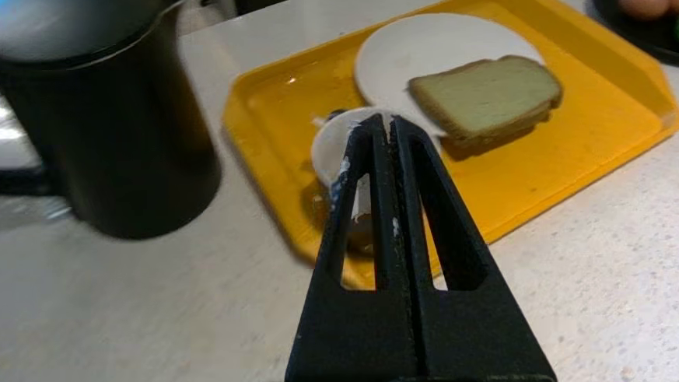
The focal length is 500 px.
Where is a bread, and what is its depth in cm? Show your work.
Location: (486, 99)
Edge pixels: (429, 117), (557, 83)
Apparent span = √((557 - 429)² + (117 - 83)²) = 132 px
Real span ≈ 13.2 cm
Distance = focal length · real span / apparent span = 500 · 13.2 / 132 = 50.0 cm
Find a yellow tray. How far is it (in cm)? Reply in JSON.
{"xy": [617, 114], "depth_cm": 50.8}
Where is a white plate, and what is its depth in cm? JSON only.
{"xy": [431, 43], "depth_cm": 55.8}
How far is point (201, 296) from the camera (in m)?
0.38
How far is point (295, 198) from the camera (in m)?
0.42
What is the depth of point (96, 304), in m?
0.38
